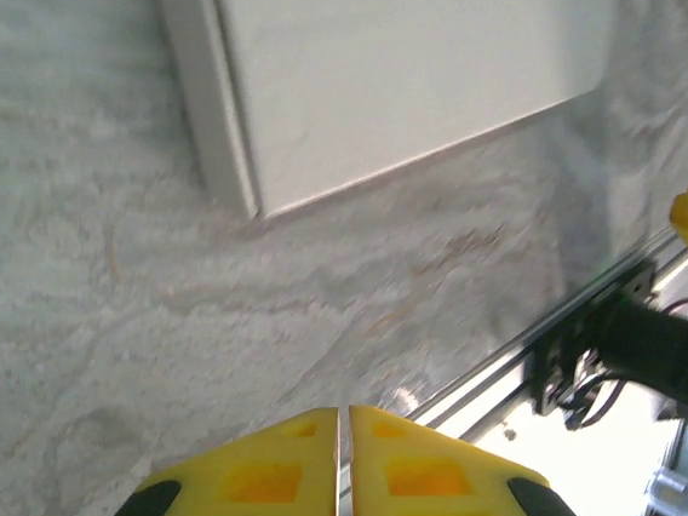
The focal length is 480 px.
Are the camera and the box near (413,72) separated by more than 300mm?
Answer: no
For the surface at (366,105) and the surface at (447,247), whose distance to the camera is larger?
Answer: the surface at (447,247)
Can you tell if the surface at (430,462) is more than 50mm away from the camera?
Answer: yes
From the camera's point of view, which is nearer: the surface at (240,311) or the surface at (30,72)?
Answer: the surface at (30,72)
What depth does the camera see the surface at (45,393) at?
Answer: 134mm
Compute the depth of the surface at (34,309) in camera coordinates.
Answer: 127mm
